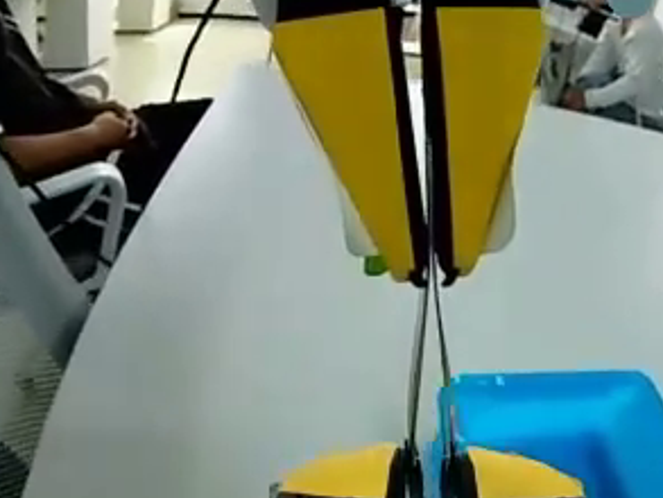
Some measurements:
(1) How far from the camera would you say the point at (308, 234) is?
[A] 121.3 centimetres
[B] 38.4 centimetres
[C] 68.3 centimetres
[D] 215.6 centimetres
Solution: B
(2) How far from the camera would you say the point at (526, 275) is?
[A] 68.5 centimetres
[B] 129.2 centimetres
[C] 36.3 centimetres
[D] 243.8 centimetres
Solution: C
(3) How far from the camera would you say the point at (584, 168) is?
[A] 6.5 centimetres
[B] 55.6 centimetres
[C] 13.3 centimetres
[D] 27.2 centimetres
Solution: B
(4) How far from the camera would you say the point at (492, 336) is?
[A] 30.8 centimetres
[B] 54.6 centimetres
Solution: A
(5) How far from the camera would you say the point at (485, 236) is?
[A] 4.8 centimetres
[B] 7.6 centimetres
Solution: B
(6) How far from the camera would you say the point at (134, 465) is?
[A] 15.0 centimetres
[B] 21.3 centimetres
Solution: B
